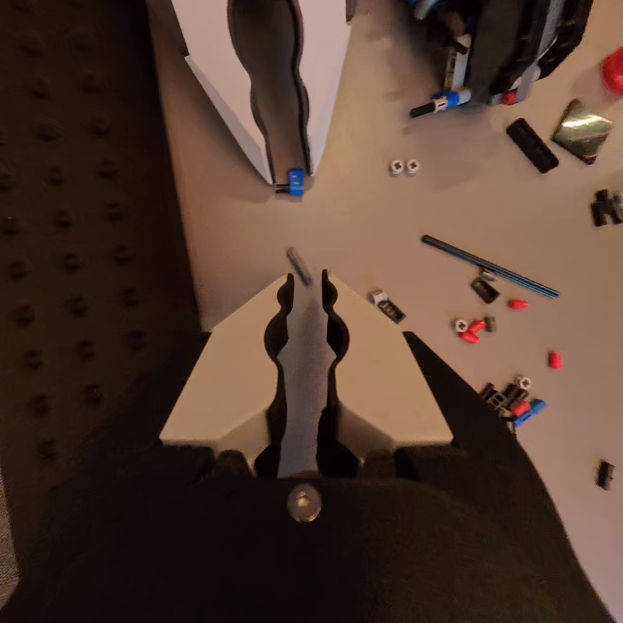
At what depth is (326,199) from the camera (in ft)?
0.57

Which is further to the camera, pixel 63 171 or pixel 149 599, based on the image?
pixel 63 171

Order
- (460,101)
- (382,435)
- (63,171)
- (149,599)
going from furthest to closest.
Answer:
(460,101), (63,171), (382,435), (149,599)

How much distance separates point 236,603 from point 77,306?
0.15 metres

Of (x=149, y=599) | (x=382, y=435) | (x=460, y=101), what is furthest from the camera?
(x=460, y=101)

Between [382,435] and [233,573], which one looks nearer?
[233,573]

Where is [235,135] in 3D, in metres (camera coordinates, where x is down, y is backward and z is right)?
(-0.090, -0.142, -0.039)

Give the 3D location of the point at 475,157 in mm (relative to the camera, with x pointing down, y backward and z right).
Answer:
(-100, -184, 105)

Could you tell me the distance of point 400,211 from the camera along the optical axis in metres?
0.18

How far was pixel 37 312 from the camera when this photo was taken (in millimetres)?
136

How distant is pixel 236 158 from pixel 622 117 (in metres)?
0.26

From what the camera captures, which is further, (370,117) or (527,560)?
(370,117)

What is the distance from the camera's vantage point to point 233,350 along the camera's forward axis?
0.283 feet

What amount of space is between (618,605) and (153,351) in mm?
322

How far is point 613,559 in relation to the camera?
0.19m

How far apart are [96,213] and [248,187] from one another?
0.260 feet

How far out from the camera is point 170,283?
14.9 centimetres

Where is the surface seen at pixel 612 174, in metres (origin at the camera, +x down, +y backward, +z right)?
(-0.094, -0.194, 0.203)

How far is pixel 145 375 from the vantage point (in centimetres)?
14.2

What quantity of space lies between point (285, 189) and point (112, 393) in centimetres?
14.2

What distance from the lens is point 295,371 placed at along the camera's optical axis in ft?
0.56

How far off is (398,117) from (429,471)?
19.9 centimetres

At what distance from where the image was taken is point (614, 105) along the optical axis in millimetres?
195
